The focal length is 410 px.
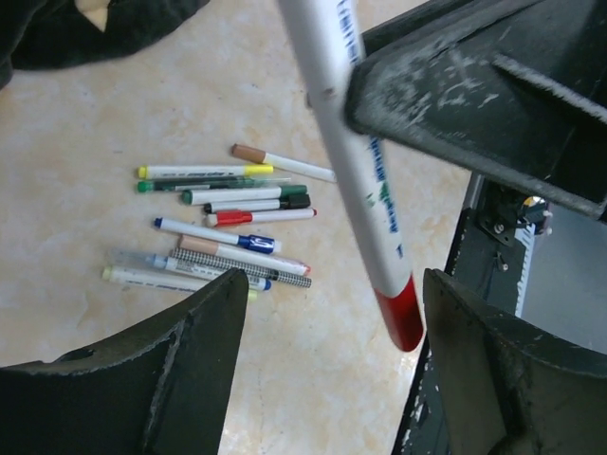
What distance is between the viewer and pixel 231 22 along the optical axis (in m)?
0.443

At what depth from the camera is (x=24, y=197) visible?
31.7 centimetres

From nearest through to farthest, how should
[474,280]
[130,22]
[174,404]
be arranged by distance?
[174,404] → [130,22] → [474,280]

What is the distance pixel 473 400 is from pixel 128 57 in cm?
40.2

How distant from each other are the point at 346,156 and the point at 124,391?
6.0cm

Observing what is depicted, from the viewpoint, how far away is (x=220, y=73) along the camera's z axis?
0.421 meters

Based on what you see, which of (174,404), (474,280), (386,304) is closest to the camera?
(174,404)

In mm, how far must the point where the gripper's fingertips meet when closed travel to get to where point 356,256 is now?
292

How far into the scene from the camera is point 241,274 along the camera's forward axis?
0.142 meters

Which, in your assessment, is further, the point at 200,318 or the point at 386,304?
the point at 386,304

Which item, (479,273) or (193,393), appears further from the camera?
(479,273)

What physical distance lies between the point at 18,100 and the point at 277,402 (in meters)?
0.323

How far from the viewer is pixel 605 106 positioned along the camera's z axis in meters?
0.104

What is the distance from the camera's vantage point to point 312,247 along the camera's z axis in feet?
1.367

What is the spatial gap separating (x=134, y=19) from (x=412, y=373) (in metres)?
0.430

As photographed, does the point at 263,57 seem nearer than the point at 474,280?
Yes

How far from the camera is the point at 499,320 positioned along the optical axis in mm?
92

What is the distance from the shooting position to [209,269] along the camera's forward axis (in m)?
0.352

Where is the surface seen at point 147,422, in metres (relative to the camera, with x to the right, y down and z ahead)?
(-0.027, 0.034, 0.074)

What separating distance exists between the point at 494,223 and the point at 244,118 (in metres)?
0.356

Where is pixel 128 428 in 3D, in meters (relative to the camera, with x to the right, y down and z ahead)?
(-0.028, 0.032, 0.068)

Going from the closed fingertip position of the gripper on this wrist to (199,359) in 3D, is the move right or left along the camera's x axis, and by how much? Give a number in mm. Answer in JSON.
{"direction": "left", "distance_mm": 36}

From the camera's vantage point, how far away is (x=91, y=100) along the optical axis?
1.171ft

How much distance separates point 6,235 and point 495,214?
532 mm

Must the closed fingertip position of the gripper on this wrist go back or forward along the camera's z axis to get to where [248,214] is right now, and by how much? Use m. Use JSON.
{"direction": "forward", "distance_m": 0.235}

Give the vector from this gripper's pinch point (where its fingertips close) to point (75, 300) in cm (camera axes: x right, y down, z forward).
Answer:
(-17.9, 3.4, 16.5)

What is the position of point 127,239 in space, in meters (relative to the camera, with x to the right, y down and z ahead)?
(-0.141, 0.010, 0.341)
